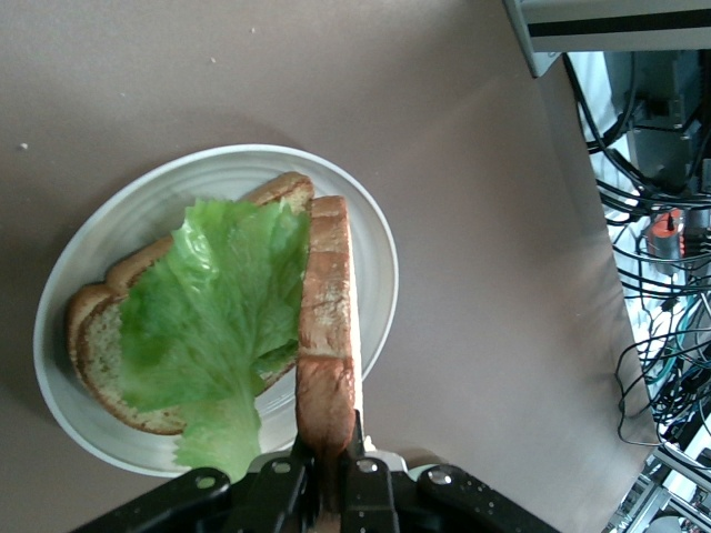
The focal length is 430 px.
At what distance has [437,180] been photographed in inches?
12.44

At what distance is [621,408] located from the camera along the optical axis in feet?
2.61

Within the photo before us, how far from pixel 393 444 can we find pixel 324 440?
314 mm

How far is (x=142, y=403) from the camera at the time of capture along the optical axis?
206 millimetres

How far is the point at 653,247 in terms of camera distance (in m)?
0.59

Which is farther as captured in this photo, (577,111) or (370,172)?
(577,111)

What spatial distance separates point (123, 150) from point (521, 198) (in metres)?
0.31

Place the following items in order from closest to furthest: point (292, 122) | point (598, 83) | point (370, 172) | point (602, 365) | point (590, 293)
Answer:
point (292, 122)
point (370, 172)
point (598, 83)
point (590, 293)
point (602, 365)

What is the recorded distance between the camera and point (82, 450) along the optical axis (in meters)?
0.24

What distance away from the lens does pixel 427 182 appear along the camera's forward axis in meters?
0.31

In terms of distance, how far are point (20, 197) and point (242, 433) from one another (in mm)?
144

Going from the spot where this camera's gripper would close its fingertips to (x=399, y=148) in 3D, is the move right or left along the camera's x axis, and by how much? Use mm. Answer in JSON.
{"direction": "right", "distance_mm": 37}

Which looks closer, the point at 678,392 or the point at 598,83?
the point at 598,83

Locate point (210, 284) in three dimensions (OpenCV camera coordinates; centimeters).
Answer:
(-6.5, 0.6, 18.6)

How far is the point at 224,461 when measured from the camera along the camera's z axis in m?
0.21

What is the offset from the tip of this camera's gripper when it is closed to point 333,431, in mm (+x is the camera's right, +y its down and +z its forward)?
(3, -16, -40)

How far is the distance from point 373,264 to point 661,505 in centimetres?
189.8

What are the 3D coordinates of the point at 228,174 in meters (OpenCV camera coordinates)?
(-0.064, -0.047, 0.211)

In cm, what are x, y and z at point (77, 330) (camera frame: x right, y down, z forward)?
(-12.4, 2.6, 18.8)

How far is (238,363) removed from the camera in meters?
0.19

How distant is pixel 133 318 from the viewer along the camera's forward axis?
19.6 centimetres

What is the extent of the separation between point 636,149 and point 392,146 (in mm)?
335

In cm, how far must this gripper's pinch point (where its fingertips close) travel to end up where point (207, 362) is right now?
6.9

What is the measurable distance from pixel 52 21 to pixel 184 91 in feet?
0.17

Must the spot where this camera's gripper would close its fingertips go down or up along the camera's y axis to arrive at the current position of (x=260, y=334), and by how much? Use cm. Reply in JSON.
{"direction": "up", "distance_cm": 3.4}

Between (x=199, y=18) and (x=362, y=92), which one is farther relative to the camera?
(x=362, y=92)

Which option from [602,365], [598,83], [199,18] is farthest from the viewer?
[602,365]
